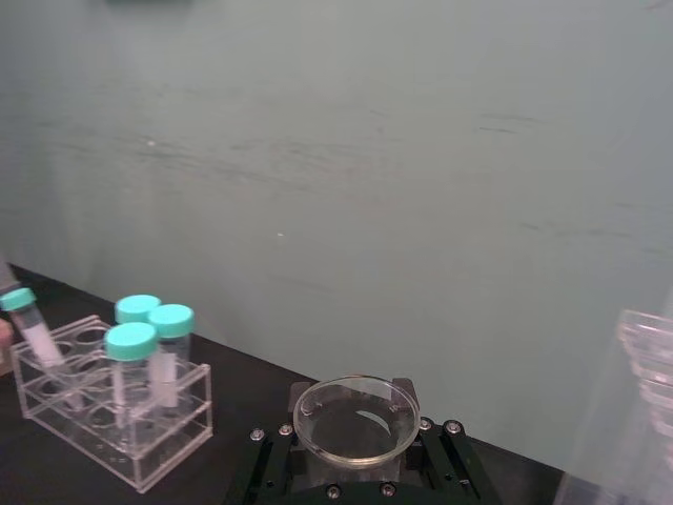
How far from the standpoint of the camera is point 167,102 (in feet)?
2.670

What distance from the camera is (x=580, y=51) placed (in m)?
0.505

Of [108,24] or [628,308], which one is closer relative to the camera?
[628,308]

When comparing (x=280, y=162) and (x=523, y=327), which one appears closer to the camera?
(x=523, y=327)

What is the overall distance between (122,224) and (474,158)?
797 mm

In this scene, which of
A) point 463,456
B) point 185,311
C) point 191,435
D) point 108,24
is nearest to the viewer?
point 463,456

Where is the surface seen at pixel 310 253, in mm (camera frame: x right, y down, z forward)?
(-45, -1, 767)

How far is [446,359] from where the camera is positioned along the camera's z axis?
71.3 cm

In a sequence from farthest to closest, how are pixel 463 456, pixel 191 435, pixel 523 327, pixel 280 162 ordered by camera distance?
pixel 280 162, pixel 523 327, pixel 191 435, pixel 463 456

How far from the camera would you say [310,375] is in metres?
0.856

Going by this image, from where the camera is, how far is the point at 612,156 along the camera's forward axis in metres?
0.520

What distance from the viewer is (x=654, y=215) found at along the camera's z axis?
51.7 cm

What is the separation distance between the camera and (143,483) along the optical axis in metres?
0.321

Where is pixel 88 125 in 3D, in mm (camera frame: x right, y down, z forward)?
(-555, -288, 926)

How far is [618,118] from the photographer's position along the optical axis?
506 millimetres

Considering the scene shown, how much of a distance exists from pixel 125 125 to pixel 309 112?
449 millimetres

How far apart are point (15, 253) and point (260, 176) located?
36.97 inches

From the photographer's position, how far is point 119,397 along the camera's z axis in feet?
1.020

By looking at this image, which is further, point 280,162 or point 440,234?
point 280,162

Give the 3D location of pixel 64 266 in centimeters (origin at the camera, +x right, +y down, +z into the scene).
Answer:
(-73.8, 3.6, 112.2)

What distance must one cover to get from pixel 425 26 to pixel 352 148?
0.662ft

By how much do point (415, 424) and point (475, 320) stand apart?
567 mm

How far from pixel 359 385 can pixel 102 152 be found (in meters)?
0.983
